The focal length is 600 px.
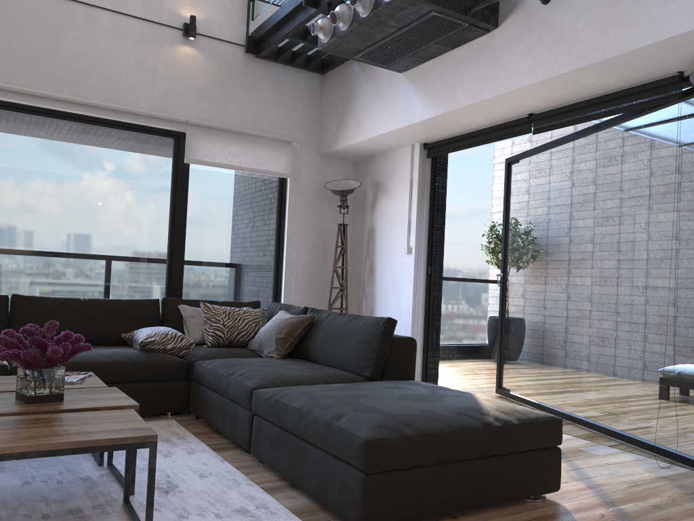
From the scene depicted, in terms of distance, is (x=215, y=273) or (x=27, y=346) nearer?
(x=27, y=346)

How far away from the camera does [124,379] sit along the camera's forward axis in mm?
3508

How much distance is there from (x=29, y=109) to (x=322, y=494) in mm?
3677

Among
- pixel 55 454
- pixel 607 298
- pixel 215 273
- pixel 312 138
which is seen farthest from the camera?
pixel 312 138

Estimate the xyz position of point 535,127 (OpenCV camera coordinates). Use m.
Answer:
(1.25, -0.94, 3.99)

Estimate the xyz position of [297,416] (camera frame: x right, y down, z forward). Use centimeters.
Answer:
(-20, 60, 245)

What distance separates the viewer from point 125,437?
1.84 m

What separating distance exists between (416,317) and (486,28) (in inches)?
89.0

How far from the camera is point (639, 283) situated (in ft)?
11.9

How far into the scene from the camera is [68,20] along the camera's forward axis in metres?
4.46

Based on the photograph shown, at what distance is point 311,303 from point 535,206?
2136mm

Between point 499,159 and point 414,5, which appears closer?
point 414,5

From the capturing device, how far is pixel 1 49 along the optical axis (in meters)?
4.24

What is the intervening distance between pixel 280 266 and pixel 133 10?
93.9 inches

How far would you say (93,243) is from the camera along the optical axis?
4.64 m

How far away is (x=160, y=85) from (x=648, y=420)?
4220 millimetres

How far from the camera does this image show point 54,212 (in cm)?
450

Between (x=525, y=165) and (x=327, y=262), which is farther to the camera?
(x=327, y=262)

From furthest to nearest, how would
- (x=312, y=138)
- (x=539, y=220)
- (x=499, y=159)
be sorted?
1. (x=499, y=159)
2. (x=312, y=138)
3. (x=539, y=220)

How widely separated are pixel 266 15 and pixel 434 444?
172 inches

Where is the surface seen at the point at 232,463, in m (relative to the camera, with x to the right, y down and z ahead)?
(-0.53, 0.90, 2.80)

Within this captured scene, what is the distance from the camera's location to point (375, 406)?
2.39 meters

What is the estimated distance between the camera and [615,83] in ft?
11.0
